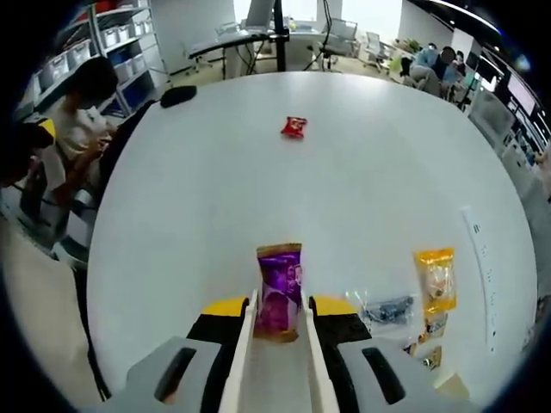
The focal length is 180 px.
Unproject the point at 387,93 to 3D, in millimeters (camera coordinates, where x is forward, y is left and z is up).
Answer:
(329, -279, 305)

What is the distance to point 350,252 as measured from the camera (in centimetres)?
15.6

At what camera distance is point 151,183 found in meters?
0.205

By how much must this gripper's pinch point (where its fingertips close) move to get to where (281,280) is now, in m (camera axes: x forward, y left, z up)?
(0.004, 0.009, 0.004)

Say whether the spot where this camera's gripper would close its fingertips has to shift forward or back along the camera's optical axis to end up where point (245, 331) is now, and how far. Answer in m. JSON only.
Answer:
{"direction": "back", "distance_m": 0.061}

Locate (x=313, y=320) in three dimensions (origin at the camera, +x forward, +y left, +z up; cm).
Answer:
(7.4, -1.7, -5.1)

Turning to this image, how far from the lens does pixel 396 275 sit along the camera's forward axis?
14.1 centimetres

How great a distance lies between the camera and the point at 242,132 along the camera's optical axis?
0.240 m

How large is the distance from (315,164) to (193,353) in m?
0.206

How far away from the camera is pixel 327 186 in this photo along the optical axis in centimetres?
19.1

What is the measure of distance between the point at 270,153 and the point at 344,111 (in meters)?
0.169

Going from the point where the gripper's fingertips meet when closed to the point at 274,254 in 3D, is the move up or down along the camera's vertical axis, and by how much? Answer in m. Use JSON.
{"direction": "up", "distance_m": 0.022}

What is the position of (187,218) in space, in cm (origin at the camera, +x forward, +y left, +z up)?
(17.8, 9.8, -0.6)

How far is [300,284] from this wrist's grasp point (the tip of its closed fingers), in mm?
10

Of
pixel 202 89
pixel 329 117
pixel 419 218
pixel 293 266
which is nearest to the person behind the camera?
pixel 293 266

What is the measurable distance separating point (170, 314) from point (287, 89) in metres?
0.406

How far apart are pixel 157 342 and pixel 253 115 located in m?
0.329

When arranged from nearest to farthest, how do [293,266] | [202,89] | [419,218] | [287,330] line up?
[287,330] → [293,266] → [419,218] → [202,89]

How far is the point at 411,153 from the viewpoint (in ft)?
0.720

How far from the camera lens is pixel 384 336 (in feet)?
0.351

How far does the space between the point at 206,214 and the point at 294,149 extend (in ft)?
0.431

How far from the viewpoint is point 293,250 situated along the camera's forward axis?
0.147 meters

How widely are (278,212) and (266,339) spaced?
0.385 ft

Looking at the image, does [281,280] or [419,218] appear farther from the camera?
[419,218]

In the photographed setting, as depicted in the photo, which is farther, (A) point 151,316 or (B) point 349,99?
(B) point 349,99

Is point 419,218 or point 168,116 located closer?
point 419,218

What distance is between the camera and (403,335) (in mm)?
103
